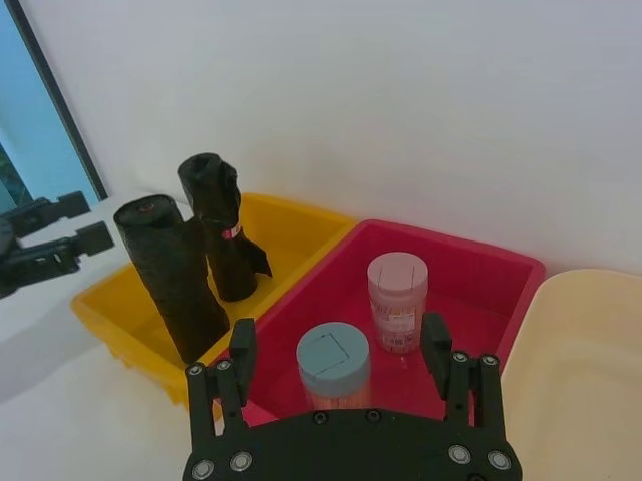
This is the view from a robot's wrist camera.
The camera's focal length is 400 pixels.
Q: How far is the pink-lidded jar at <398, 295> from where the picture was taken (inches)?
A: approximately 12.2 inches
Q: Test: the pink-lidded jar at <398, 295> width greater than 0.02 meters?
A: yes
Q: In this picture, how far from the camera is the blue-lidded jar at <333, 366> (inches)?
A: approximately 9.9 inches
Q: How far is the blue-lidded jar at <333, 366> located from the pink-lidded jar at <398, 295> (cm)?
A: approximately 8.7 centimeters
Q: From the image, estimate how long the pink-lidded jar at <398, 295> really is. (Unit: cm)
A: approximately 9.0 centimeters
